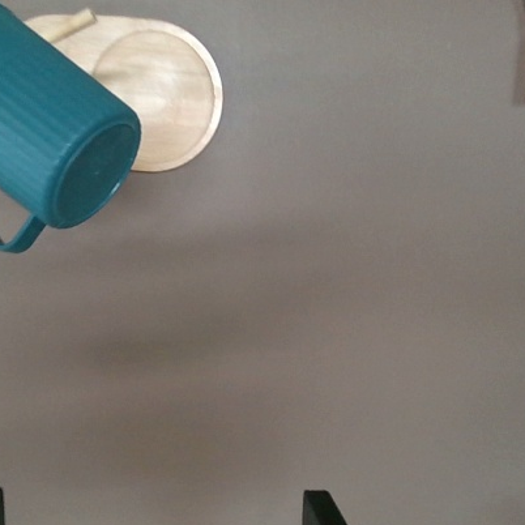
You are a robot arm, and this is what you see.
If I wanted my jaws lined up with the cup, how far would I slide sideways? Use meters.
Close to 0.077m left.
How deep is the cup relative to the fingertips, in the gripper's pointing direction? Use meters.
Roughly 0.091m ahead of the tips.
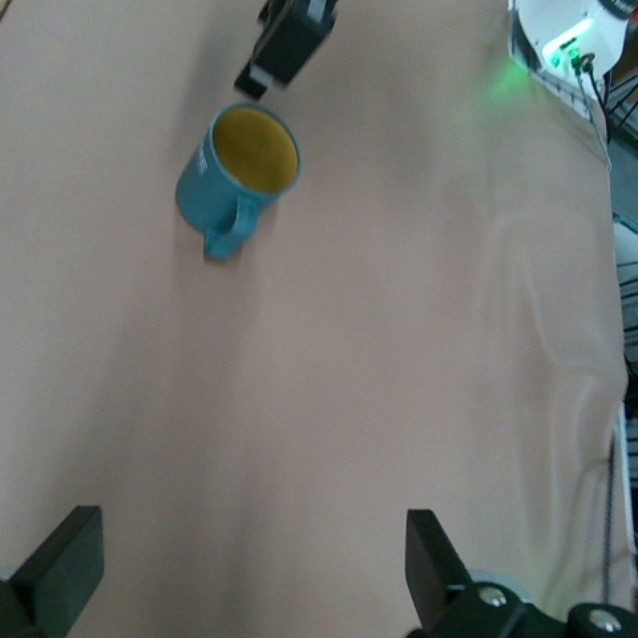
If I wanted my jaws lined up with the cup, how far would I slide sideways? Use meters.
Close to 0.026m left.
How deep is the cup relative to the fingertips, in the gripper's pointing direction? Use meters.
Roughly 0.305m ahead of the tips.
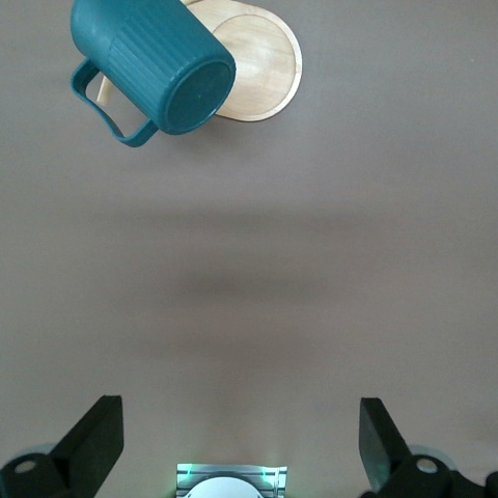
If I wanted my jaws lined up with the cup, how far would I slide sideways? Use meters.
Close to 0.070m left.
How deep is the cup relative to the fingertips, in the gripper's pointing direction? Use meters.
Roughly 0.121m ahead of the tips.
